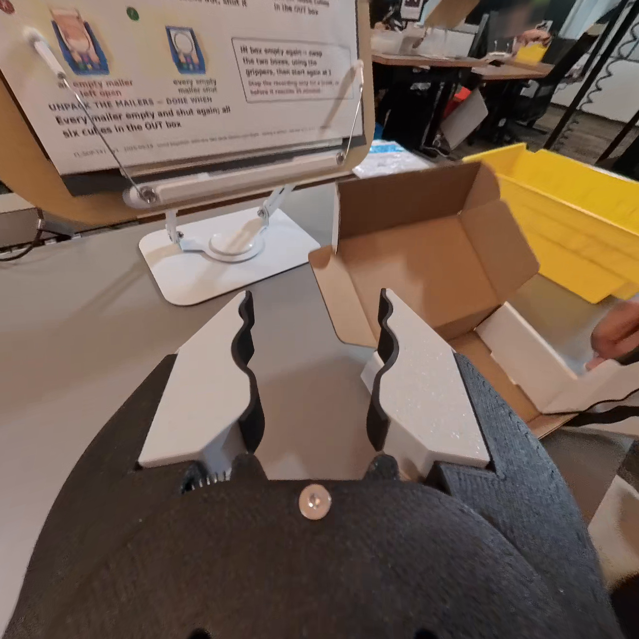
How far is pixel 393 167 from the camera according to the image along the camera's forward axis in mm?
648

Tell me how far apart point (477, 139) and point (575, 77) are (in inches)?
46.38

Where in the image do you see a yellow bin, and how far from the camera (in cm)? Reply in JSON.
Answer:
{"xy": [567, 221], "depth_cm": 36.2}

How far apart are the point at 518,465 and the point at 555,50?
16.362 ft

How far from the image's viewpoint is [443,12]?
1844mm

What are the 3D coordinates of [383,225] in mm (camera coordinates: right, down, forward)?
(56, -82, 234)

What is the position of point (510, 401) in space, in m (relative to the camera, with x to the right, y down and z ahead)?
(0.188, 0.081, 0.264)

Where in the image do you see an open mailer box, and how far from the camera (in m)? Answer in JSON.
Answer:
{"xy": [425, 263], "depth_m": 0.245}

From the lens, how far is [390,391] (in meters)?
0.078

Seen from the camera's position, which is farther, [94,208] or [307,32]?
[307,32]

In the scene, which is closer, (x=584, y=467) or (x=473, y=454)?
(x=473, y=454)

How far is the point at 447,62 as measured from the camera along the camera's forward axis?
1974 mm

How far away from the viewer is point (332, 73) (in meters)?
0.262

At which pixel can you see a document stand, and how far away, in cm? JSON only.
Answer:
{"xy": [224, 252], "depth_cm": 36.8}

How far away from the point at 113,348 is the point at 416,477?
0.311 metres

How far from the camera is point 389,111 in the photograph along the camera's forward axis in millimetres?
2722

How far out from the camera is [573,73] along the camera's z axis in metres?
3.126

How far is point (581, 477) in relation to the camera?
0.233 m

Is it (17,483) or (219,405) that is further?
(17,483)

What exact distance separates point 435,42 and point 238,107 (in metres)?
2.736
